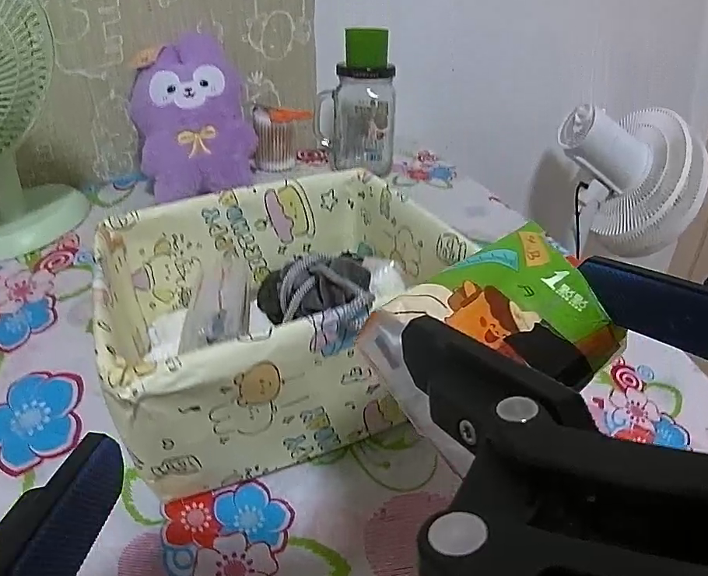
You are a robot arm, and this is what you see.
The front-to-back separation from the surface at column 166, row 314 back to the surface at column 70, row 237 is 144 mm.
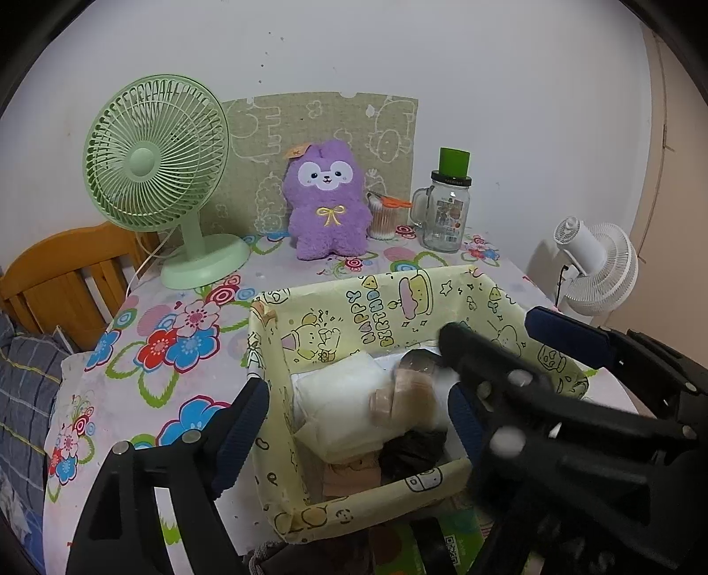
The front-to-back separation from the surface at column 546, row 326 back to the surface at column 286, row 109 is 270 mm.
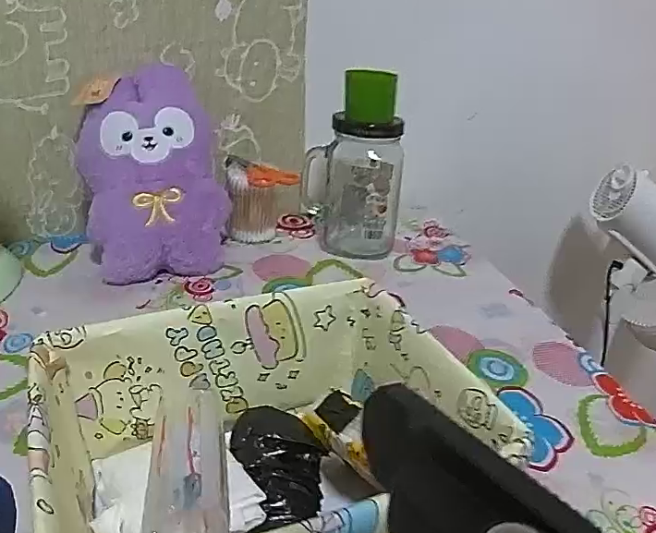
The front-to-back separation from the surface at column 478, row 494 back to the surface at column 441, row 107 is 637 mm.
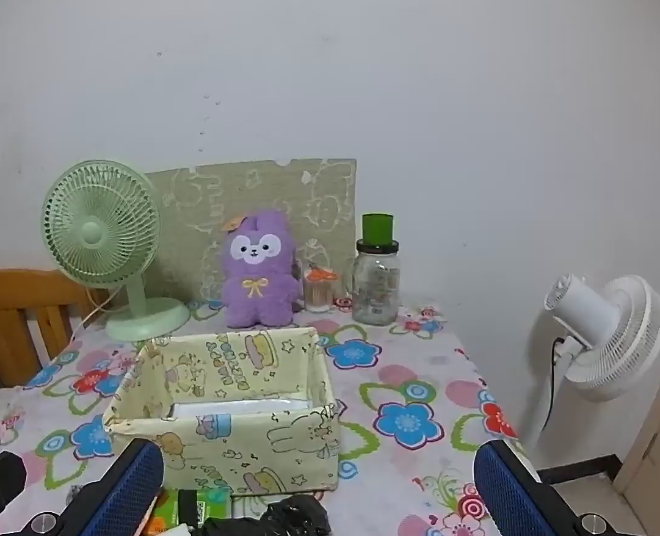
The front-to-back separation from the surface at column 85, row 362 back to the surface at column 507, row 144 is 186 mm.
